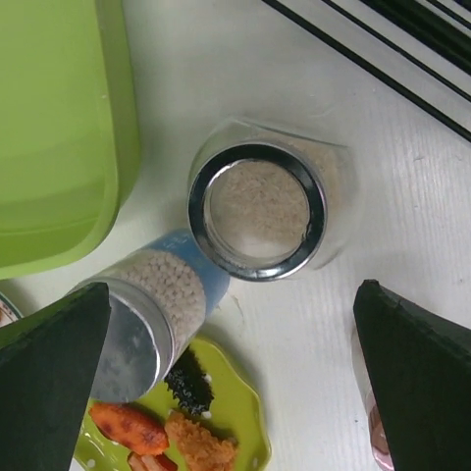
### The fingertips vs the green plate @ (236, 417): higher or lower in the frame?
In the frame, the fingertips appear higher than the green plate @ (236, 417).

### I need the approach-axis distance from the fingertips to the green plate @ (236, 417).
27 mm along the approach axis.

